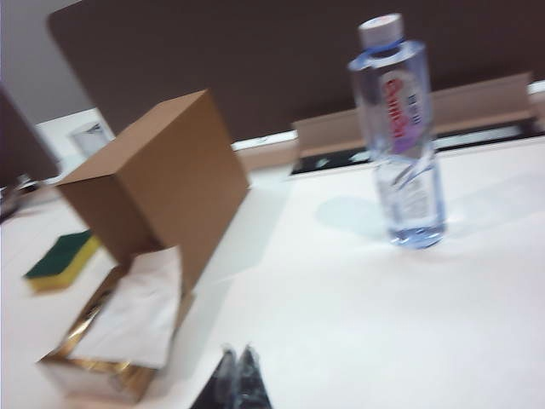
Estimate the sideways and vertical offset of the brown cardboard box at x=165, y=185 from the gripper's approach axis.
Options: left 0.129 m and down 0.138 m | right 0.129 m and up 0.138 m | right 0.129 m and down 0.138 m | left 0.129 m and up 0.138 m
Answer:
left 0.129 m and down 0.138 m
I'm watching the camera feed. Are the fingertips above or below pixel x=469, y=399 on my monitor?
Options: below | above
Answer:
above
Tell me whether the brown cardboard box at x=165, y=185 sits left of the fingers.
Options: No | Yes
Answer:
Yes
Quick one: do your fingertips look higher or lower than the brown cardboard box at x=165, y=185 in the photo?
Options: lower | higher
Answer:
lower
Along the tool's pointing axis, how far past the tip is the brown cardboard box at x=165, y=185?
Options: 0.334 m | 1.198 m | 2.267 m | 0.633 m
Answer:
0.334 m
